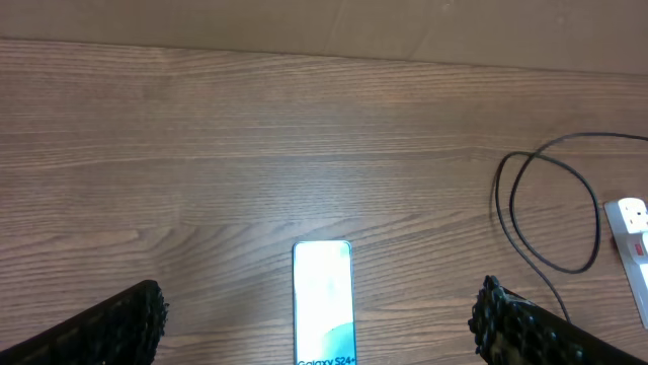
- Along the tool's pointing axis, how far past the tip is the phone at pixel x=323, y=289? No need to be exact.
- Approximately 0.24 m
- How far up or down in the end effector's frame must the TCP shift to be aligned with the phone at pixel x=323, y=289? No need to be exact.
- Down by 0.23 m
